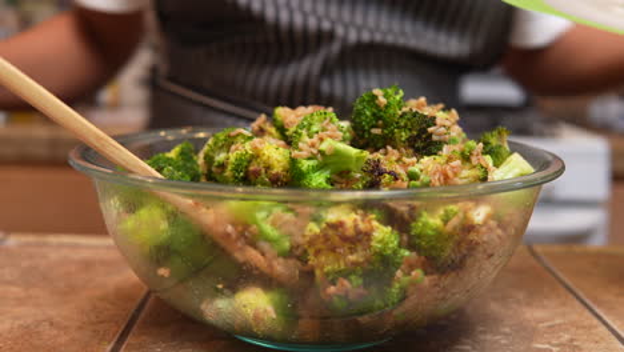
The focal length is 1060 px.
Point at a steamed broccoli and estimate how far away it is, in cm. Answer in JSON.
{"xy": [354, 259], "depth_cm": 58.8}
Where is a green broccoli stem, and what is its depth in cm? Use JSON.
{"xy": [342, 156], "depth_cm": 64.2}
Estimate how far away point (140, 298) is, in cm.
75.5
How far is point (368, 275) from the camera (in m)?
0.59
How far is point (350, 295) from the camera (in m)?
0.60
